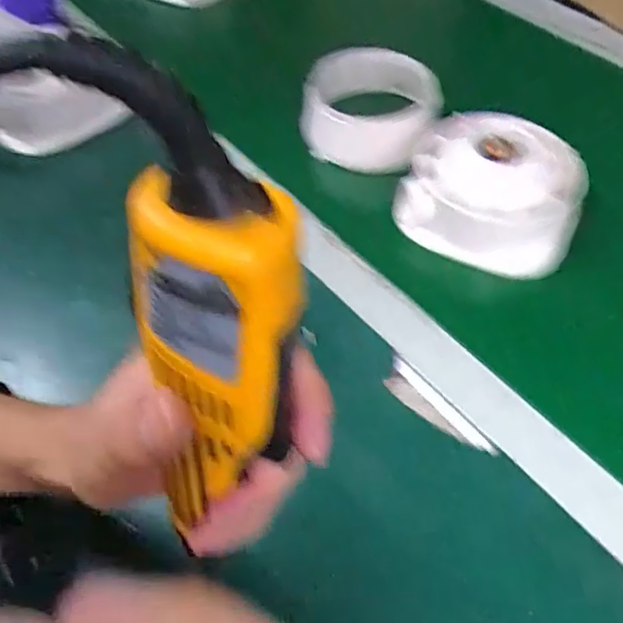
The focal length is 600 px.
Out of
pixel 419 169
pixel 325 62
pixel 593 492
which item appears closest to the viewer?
pixel 593 492

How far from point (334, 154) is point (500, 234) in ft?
0.64

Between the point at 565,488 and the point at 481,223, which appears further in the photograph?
the point at 481,223

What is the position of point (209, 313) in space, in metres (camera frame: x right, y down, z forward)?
(-0.024, 0.000, 0.144)

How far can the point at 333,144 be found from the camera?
1.916 ft

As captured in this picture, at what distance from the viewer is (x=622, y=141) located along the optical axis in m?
0.63

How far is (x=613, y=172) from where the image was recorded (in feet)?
2.15

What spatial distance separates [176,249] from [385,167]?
463 mm

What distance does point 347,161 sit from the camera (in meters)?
0.59

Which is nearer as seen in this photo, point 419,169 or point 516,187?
point 516,187

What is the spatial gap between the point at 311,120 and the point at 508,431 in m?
0.34

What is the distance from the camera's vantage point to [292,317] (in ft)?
0.49

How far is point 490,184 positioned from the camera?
0.47 metres

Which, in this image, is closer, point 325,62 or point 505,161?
point 505,161

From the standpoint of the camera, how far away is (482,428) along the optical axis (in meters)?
0.40

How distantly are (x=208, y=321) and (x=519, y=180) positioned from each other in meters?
0.38

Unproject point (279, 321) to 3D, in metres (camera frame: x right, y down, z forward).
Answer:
(-0.008, 0.002, 0.144)

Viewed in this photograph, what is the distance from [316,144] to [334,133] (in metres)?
0.02

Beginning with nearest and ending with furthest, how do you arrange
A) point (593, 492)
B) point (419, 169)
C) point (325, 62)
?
1. point (593, 492)
2. point (419, 169)
3. point (325, 62)

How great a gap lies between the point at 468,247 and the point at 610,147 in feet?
0.86

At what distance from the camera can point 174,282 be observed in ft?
0.46

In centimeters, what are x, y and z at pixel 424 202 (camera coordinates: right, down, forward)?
(9.1, -8.8, 48.7)

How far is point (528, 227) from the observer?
18.48 inches
